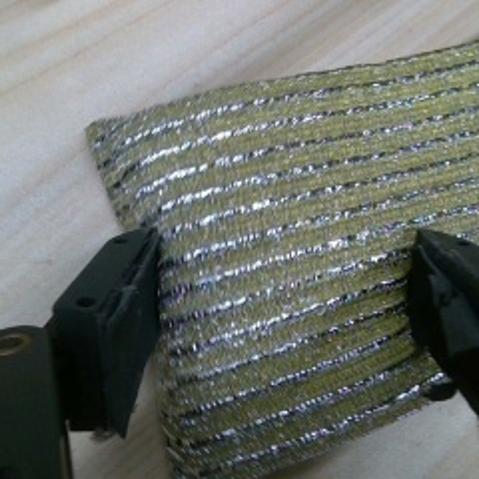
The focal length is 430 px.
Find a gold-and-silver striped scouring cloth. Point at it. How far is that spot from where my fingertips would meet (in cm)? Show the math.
Where the fingertips would meet: pixel (284, 268), depth ≈ 11.4 cm
Gold-and-silver striped scouring cloth: pixel (286, 174), depth ≈ 11.2 cm
Forward = object depth − fingertip depth = 11.2 − 11.4 = -0.2 cm
Right of the fingertips ≈ 0.0 cm
Down from the fingertips ≈ -2.4 cm
Total distance = √(forward² + right² + down²) = √((-0.2)² + 0.0² + (-2.4)²) = 2.4 cm
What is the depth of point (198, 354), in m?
0.099
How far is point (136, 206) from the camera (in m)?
0.108
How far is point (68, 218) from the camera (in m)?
0.110
